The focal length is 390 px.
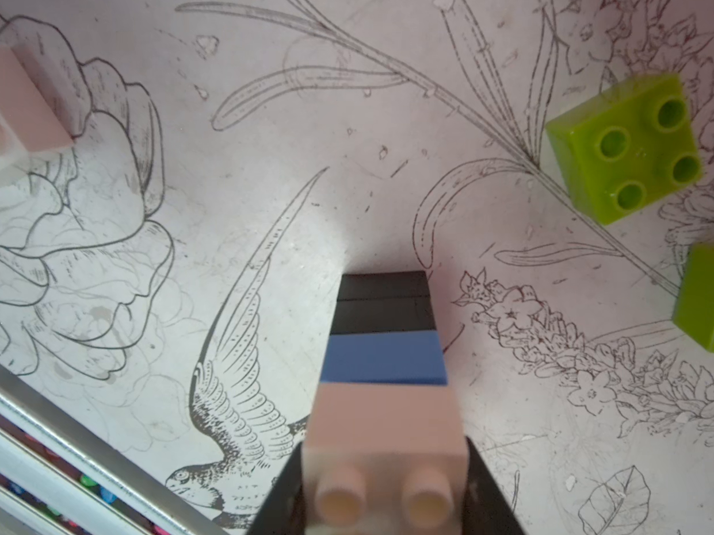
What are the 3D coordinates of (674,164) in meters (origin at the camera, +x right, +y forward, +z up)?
(0.090, 0.102, 0.027)

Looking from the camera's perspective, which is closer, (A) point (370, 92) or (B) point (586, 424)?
(A) point (370, 92)

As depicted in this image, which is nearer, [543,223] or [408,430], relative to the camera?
[408,430]

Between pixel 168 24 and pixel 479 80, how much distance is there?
9.9cm

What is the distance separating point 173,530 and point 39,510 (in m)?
0.07

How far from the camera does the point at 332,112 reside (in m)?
0.13

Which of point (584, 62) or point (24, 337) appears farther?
point (24, 337)

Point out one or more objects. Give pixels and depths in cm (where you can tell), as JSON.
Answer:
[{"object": "black leg", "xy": [381, 301]}, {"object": "white brick", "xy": [384, 422], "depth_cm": 8.1}]

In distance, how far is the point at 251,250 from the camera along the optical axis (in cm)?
14.7

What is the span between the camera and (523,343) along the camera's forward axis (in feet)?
0.51

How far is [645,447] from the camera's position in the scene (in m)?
0.17

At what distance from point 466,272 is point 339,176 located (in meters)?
0.06

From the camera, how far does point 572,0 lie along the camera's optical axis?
10.9 cm

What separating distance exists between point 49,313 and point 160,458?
3.02 inches

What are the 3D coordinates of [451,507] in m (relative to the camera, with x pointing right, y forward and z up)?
(0.018, 0.074, -0.041)

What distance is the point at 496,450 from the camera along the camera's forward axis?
0.18 meters

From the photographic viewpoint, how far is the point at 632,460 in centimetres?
17.3

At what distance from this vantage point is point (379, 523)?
0.08 metres
